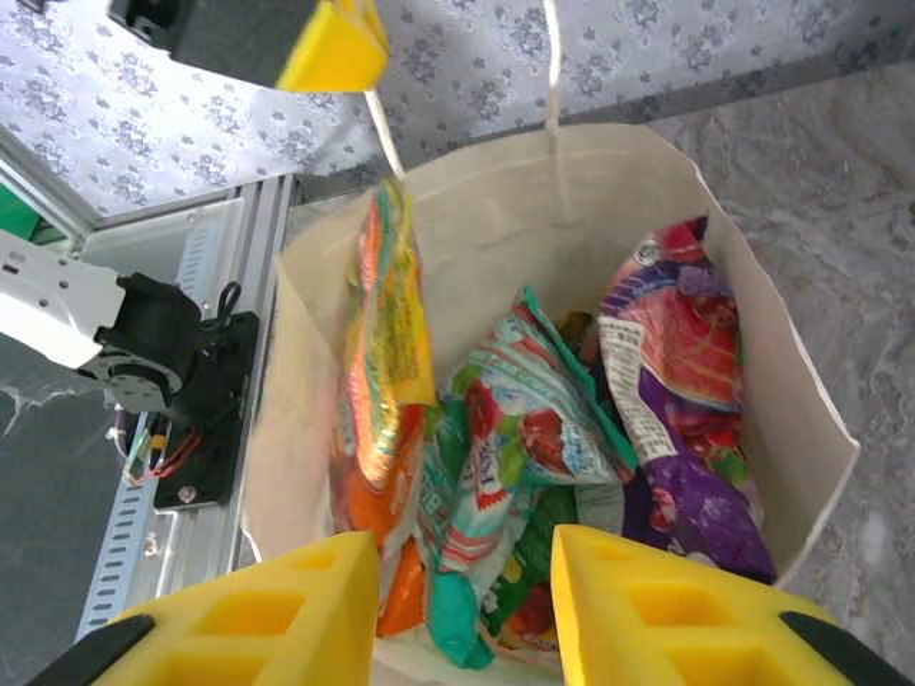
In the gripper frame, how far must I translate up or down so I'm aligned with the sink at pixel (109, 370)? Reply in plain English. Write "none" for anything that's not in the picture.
none

